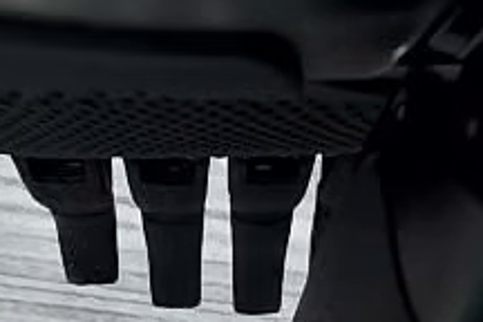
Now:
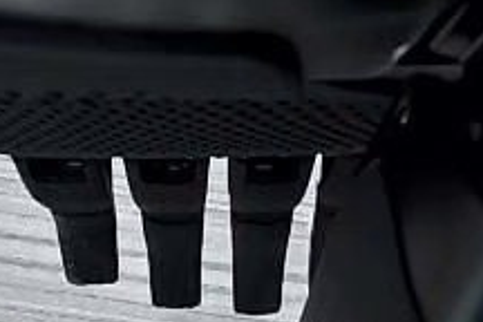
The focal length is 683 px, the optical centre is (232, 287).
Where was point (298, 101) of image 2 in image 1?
on the gripper
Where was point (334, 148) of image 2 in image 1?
on the gripper
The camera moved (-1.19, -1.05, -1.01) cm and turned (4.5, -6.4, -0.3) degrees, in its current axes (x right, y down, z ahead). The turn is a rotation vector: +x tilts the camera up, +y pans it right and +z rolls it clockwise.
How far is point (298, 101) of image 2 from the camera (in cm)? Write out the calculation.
In image 1: it moves with the camera, so can't triangulate
Depth: about 6.8 cm
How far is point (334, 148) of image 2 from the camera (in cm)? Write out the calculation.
In image 1: it moves with the camera, so can't triangulate
Depth: about 8.2 cm
